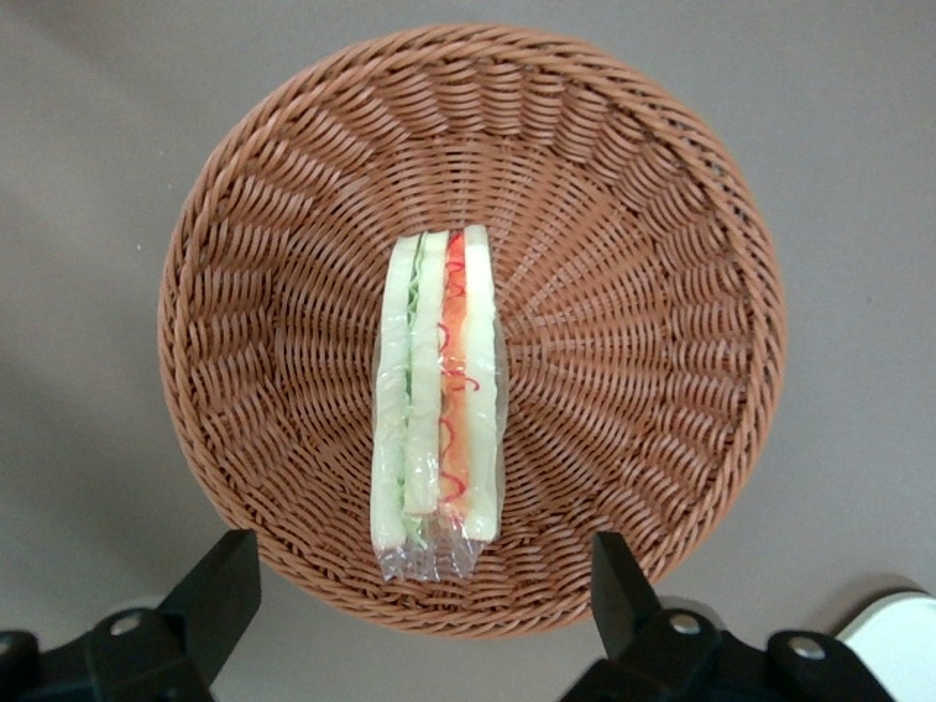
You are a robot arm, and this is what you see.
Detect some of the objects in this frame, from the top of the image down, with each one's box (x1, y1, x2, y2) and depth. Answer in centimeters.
- brown wicker basket: [159, 25, 785, 636]; 29.4 cm
- wrapped sandwich: [371, 225, 506, 579]; 23.0 cm
- white plastic object: [837, 592, 936, 702]; 34.7 cm

